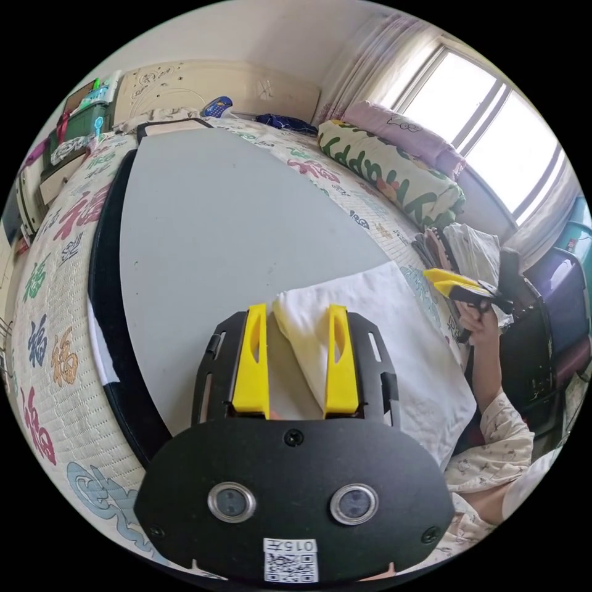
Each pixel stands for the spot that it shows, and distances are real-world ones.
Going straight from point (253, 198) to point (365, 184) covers 30.7 inches.
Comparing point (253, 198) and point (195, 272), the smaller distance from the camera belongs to point (195, 272).
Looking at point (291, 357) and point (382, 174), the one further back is point (382, 174).
